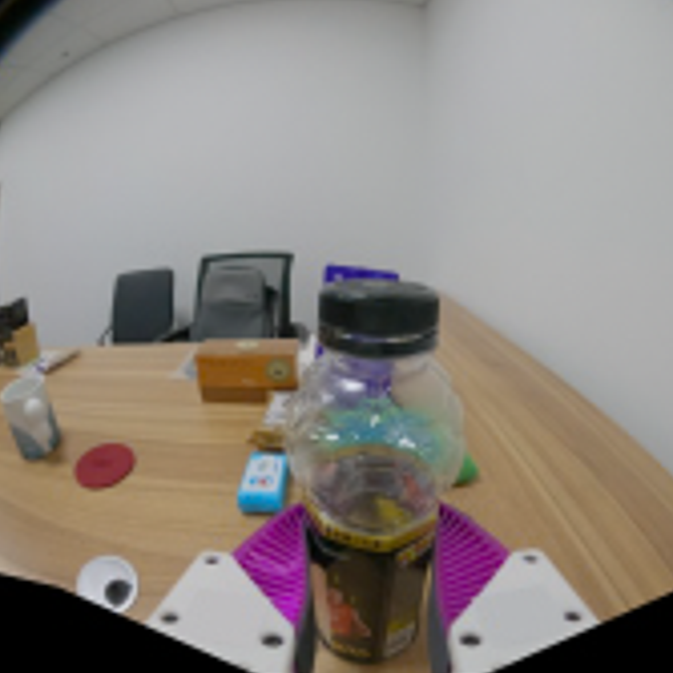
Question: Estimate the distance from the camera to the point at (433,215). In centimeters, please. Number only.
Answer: 158.1

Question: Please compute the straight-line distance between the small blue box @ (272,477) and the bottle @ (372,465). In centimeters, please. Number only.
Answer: 26.6

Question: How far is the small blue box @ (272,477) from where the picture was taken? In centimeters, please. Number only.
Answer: 32.3

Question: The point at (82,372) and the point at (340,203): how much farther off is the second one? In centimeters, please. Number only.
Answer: 112.5

